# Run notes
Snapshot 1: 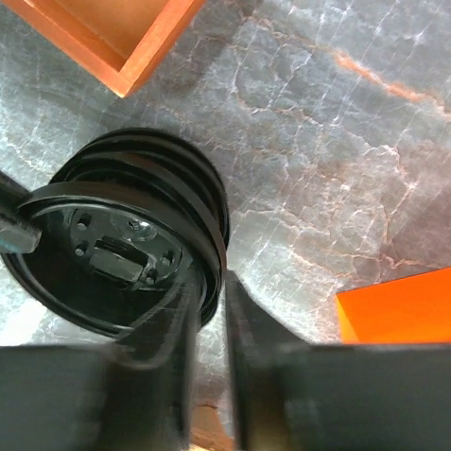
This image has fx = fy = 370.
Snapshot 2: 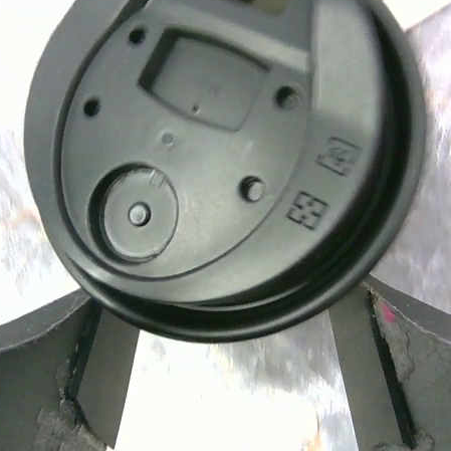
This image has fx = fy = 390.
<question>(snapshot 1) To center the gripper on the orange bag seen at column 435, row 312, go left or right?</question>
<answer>Right</answer>
